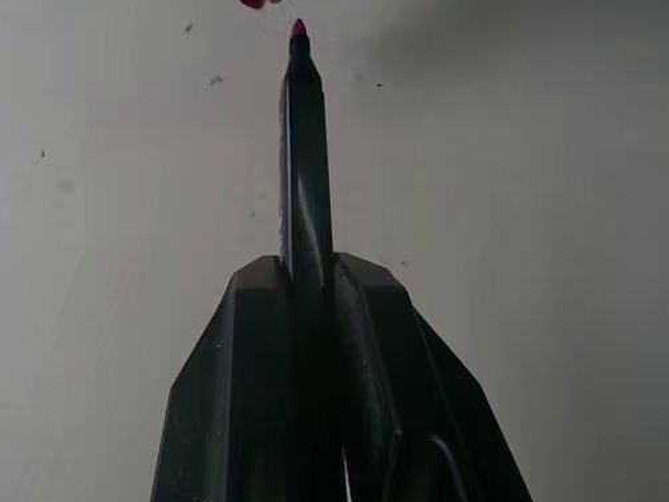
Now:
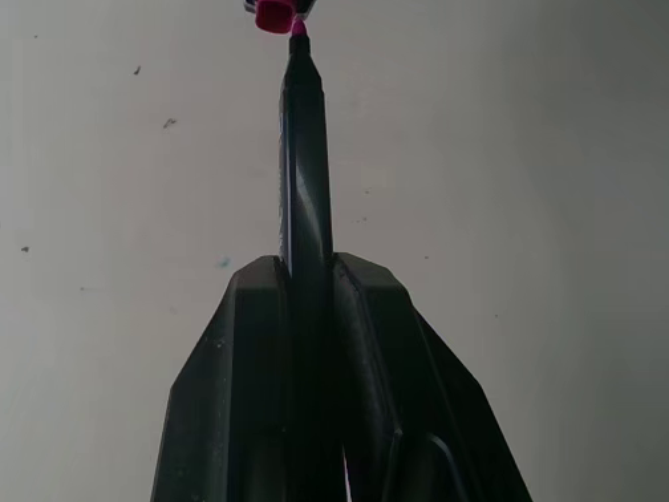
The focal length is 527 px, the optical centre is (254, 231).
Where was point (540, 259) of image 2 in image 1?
[567, 229]
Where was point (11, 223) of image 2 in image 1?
[57, 145]
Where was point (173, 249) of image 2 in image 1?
[209, 183]
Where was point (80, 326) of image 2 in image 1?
[113, 243]
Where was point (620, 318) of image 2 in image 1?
[639, 291]
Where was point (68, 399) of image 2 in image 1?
[95, 306]
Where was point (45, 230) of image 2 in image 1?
[89, 154]
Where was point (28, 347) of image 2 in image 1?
[63, 257]
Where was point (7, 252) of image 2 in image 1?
[51, 171]
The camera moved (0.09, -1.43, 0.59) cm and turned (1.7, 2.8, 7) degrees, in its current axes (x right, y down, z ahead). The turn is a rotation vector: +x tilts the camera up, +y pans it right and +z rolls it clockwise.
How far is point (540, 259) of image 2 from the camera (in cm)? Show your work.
Match in image 1: (567, 229)
Lens distortion: small
Corrected for the turn = (567, 229) rotated by (-1.7, -2.8, -7) degrees = (531, 209)
Disparity in y = 209 - 259 = -50 px
Pixels from centre = 209 - 231 = -22 px
Depth = (focal length * move down - pixels from centre * move ahead) / disparity = (527 * (-1.43) - (-22) * 0.59) / (-50) = (-753.61 - (-12.98)) / (-50) = -740.63 / (-50) = 14.8 cm
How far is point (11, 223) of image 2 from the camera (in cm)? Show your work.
Match in image 1: (57, 145)
Lens distortion: small
Corrected for the turn = (57, 145) rotated by (-1.7, -2.8, -7) degrees = (20, 186)
Disparity in y = 186 - 223 = -37 px
Pixels from centre = 186 - 231 = -45 px
Depth = (focal length * move down - pixels from centre * move ahead) / disparity = (527 * (-1.43) - (-45) * 0.59) / (-37) = (-753.61 - (-26.55)) / (-37) = -727.06 / (-37) = 19.7 cm
